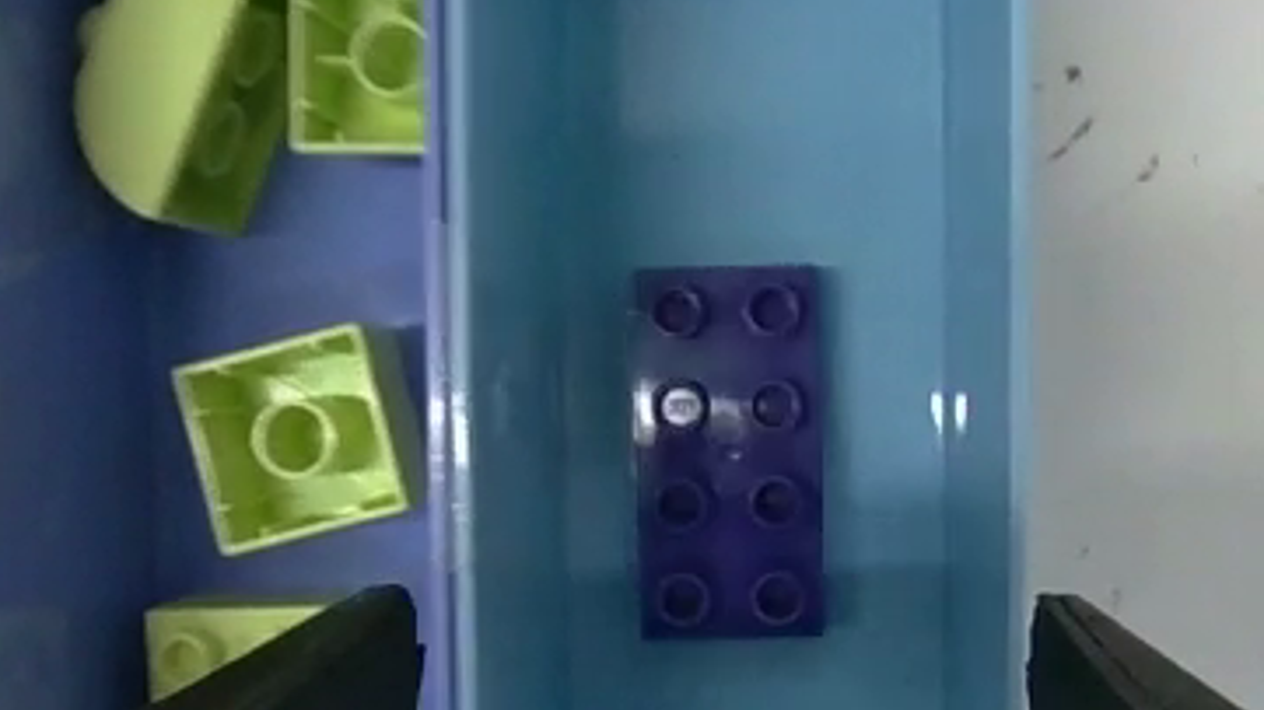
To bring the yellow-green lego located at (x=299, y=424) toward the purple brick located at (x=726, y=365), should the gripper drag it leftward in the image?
no
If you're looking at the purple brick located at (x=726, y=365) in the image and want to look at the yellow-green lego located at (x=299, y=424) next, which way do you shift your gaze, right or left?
left
